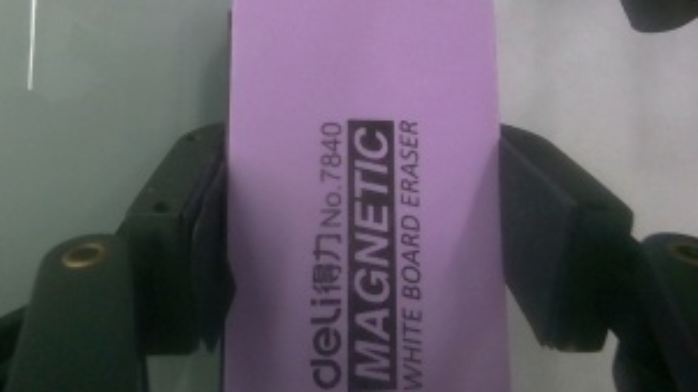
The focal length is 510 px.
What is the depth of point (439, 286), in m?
0.08
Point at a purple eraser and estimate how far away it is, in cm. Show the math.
Pixel: (367, 316)
Edges: (230, 180), (497, 180)
Apparent span = 497 − 230 = 267 px
Physical span ≈ 4.3 cm
Distance = focal length × physical span / apparent span = 510 × 4.3 / 267 = 8.2 cm
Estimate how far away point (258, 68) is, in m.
0.08
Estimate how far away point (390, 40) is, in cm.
8.4
